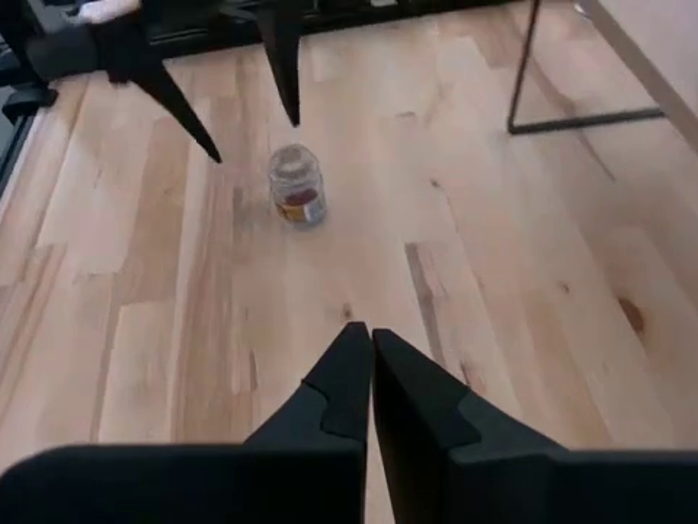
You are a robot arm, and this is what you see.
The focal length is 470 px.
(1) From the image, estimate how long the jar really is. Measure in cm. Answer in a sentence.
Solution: I'd say 6.6 centimetres.
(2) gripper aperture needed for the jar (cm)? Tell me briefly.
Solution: 4.0 centimetres or so.
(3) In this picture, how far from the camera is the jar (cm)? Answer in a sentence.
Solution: That's 34.9 centimetres.
